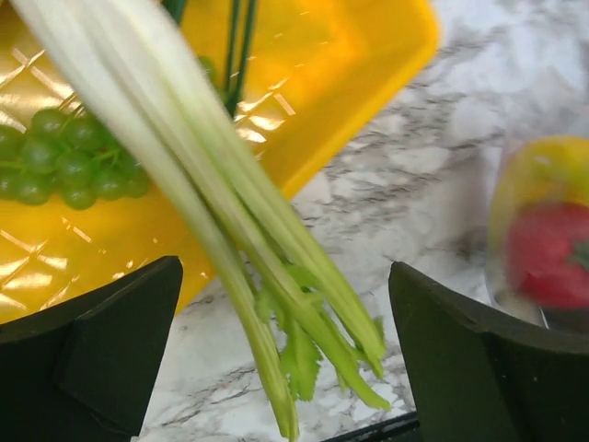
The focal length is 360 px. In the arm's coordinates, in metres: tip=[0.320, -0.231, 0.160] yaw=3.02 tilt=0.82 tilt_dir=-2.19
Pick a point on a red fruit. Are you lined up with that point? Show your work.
Red fruit: at (547, 241)
Spot straight below the gripper: (242, 246)
Gap right in the image ~ 0.220 m
Gap up in the image ~ -0.013 m
Image right, in the arm's axes = (cos(yaw), sin(yaw)) = (cos(3.02), sin(3.02)) = (-0.993, 0.121)
Image up, in the arm's axes = (-sin(yaw), cos(yaw)) = (-0.121, -0.993)
Move = gap right * image right + gap up * image up = 0.220 * (-0.993, 0.121) + (-0.013) * (-0.121, -0.993) = (-0.217, 0.040) m
New position = tip + move = (0.320, -0.231) + (-0.217, 0.040) = (0.103, -0.191) m
Distance to move = sqrt((-0.217)**2 + 0.040**2) = 0.221 m
Lined up (within 0.02 m)? 0.221 >= 0.02, so no
